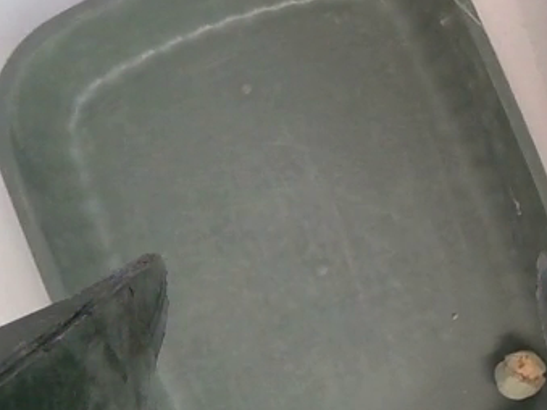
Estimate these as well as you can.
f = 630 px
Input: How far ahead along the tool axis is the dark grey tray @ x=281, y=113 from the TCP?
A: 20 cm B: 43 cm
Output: A: 20 cm
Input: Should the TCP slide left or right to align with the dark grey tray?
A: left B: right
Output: A: left
